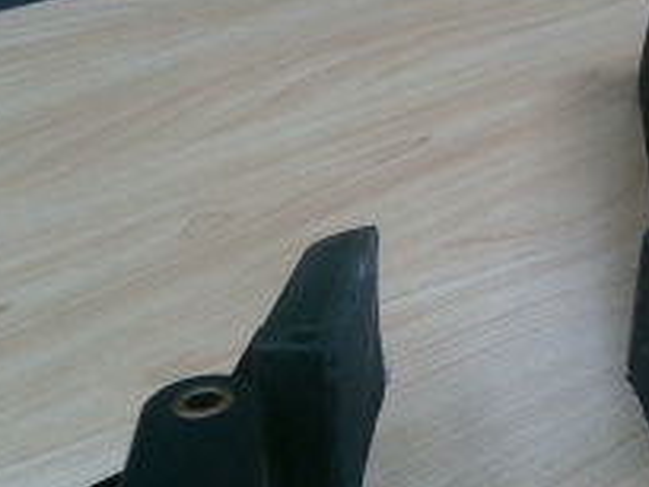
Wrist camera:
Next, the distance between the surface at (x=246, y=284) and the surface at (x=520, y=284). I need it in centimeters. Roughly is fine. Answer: 10 cm.
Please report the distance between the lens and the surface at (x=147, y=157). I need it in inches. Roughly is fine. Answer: 12 in.
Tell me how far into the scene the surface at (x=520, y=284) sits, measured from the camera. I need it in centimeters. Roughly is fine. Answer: 25 cm.
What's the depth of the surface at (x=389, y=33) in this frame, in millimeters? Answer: 361 mm.
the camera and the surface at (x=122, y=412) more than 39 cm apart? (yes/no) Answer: No.
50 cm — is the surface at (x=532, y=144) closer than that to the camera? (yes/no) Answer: Yes.
